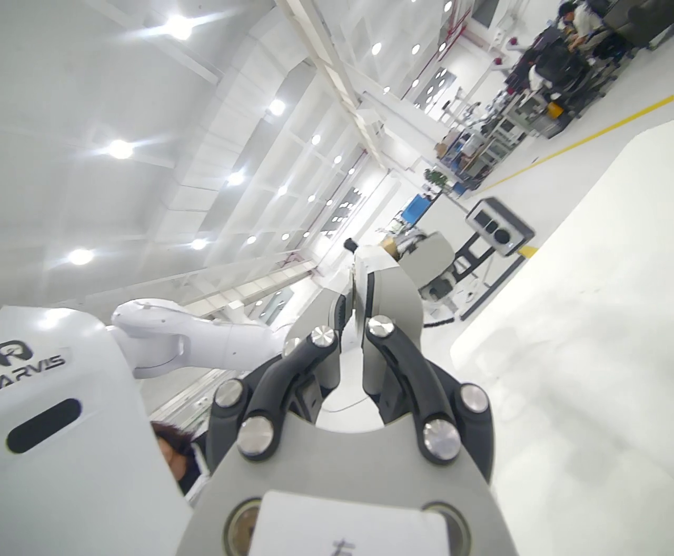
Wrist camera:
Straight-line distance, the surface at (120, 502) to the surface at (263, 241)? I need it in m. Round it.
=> 6.36 metres
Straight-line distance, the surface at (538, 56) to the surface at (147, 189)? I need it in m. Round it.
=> 5.49 metres
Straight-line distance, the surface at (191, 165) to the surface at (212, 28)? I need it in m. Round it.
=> 1.58 metres
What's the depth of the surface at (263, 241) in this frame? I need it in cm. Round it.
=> 630 centimetres
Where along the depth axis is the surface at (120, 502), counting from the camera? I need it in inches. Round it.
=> 9 inches
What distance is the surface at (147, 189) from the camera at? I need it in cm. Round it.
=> 325 centimetres
